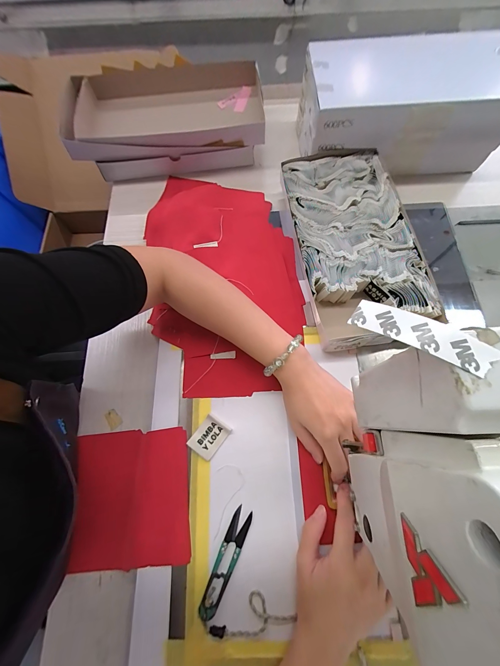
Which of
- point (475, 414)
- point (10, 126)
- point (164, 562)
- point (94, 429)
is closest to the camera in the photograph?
point (475, 414)

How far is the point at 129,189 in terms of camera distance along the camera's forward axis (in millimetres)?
482

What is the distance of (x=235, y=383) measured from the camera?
35.3 centimetres

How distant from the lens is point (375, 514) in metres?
0.211

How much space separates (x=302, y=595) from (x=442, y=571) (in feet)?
0.687

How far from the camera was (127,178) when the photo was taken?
1.581 ft

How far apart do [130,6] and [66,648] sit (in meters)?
1.238

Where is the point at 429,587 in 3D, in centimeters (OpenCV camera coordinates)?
(8.2, 11.7, 12.1)

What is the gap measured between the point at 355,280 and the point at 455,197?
31.3 centimetres

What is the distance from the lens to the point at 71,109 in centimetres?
42.4

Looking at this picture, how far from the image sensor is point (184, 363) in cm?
36.2

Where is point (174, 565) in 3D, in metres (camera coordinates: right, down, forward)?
(-0.083, 0.257, 0.292)

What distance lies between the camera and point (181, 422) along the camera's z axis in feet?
1.109

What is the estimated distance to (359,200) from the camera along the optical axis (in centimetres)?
40.1

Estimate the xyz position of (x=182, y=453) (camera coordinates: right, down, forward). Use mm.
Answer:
(-86, 152, 334)

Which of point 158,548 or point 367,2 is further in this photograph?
point 367,2

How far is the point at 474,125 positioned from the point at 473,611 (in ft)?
1.871

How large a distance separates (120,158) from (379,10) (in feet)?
2.896

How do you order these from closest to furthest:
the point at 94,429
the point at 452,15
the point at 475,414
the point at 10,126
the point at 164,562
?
1. the point at 475,414
2. the point at 164,562
3. the point at 94,429
4. the point at 10,126
5. the point at 452,15

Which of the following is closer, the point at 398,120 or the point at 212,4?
the point at 398,120

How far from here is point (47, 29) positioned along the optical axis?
0.649 meters

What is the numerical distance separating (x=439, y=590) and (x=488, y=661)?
2.1cm
